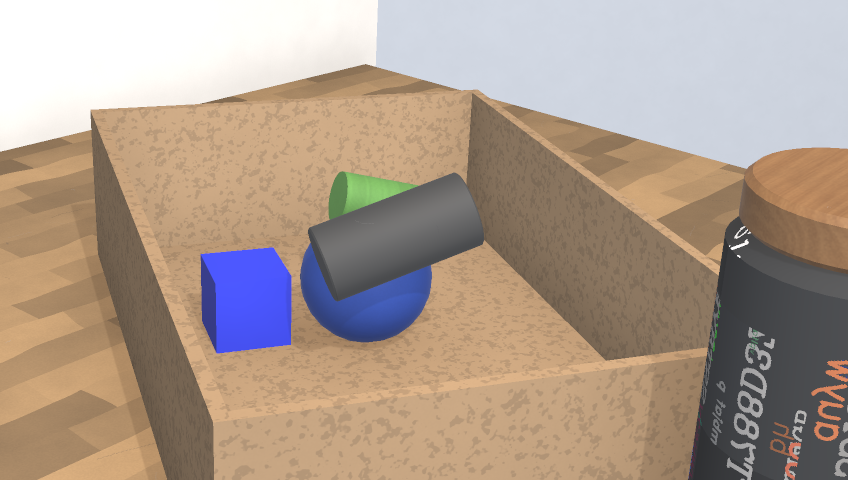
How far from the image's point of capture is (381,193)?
22.33 inches

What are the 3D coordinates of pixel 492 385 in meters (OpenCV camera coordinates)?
(0.020, 0.043, 0.379)

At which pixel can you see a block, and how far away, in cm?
(246,299), 53.6 cm

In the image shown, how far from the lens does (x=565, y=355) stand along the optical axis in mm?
555

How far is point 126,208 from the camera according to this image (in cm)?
50.3

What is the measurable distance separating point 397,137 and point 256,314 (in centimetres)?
16.1

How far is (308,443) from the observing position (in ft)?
1.196

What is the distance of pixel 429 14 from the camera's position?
10.160 feet

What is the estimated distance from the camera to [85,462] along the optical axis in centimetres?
46.5

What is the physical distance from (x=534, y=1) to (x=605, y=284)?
2626mm

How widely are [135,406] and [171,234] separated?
156 millimetres

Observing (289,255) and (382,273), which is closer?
(382,273)

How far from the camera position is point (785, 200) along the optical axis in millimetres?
336

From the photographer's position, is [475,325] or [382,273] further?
[475,325]

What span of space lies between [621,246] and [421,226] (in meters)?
0.089

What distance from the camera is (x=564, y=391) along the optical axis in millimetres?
389

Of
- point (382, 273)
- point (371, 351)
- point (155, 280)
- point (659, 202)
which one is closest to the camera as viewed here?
point (155, 280)

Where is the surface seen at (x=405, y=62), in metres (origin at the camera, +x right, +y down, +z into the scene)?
(-0.045, -0.436, 3.140)
